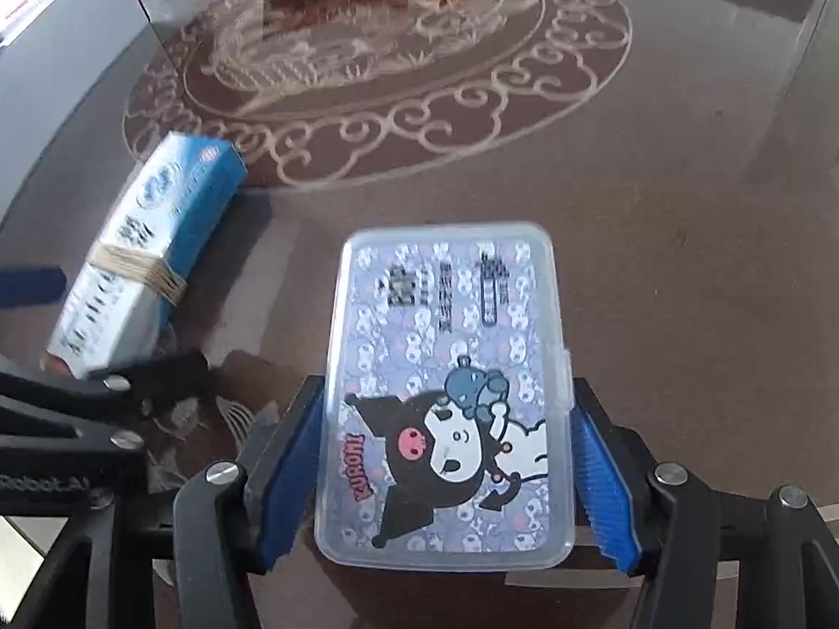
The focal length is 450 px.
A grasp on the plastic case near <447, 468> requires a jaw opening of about 60 mm.
